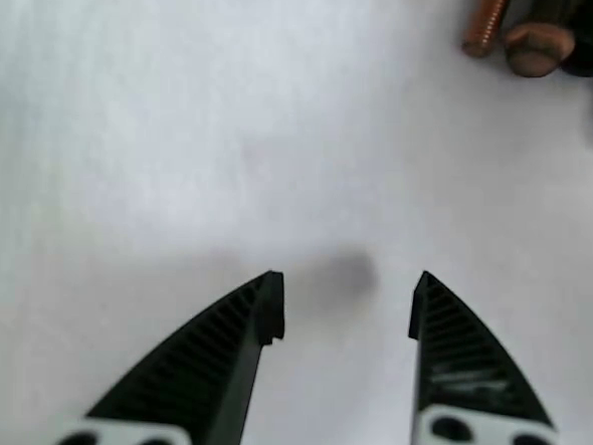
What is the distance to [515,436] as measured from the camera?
0.234 feet

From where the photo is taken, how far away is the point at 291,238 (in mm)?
145

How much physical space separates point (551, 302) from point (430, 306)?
5.4 cm

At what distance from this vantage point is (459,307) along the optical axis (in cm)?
10.9

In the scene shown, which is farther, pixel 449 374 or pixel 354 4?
pixel 354 4

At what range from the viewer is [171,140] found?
150 millimetres

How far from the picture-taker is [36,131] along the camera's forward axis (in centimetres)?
15.2

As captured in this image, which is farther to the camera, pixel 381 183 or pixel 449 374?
pixel 381 183

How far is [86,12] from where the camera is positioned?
157 millimetres

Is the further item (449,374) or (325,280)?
(325,280)

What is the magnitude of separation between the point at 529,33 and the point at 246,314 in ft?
0.386

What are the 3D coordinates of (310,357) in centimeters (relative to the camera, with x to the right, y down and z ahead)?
(0.4, 4.1, 14.0)

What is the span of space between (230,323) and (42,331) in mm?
74

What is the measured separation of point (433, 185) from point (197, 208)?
7.7 centimetres

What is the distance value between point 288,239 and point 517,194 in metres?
0.075

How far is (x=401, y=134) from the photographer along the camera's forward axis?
0.487 feet

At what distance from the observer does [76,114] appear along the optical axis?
15.2 cm

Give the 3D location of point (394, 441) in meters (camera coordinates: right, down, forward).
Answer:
(0.029, 0.066, 0.136)

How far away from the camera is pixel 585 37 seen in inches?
5.31

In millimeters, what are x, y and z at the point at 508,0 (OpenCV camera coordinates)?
(69, -73, 147)

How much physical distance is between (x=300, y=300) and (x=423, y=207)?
0.163ft
